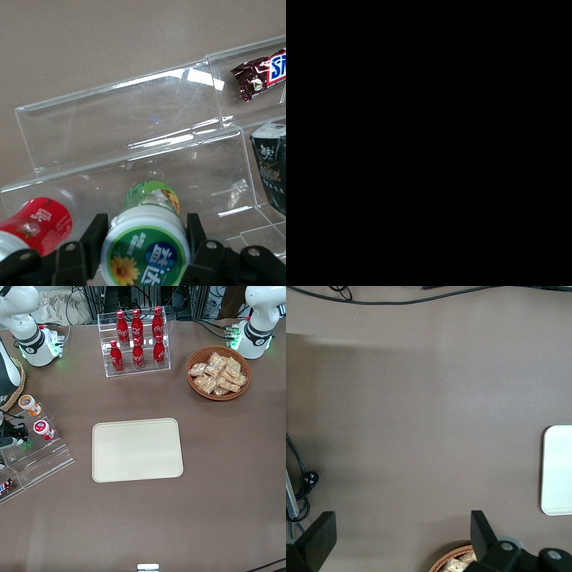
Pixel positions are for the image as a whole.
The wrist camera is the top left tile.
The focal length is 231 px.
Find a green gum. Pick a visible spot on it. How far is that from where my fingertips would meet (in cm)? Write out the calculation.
Where the fingertips would meet: at (148, 222), depth ≈ 15.5 cm
Green gum: at (146, 244), depth ≈ 12.4 cm
Ahead = object depth - fingertip depth = 12.4 - 15.5 = -3.1 cm
Right of the fingertips ≈ 0.0 cm
Down from the fingertips ≈ 0.2 cm
Total distance = sqrt(ahead^2 + right^2 + down^2) = sqrt((-3.1)^2 + 0.0^2 + 0.2^2) = 3.1 cm
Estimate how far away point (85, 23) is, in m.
0.28
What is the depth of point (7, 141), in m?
0.29
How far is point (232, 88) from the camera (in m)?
0.29
